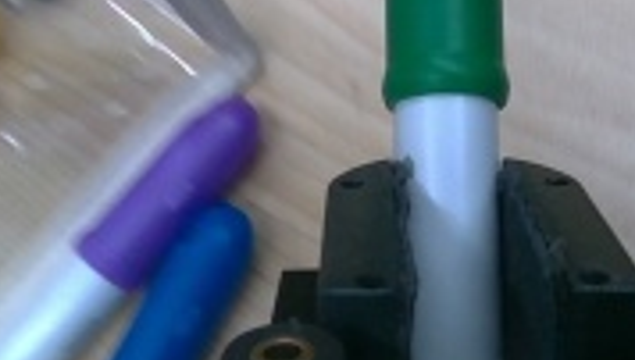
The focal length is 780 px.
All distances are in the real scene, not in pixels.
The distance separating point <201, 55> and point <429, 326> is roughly 11.5cm.
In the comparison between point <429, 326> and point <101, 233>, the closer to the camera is point <429, 326>.
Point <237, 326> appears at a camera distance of 17.1cm.
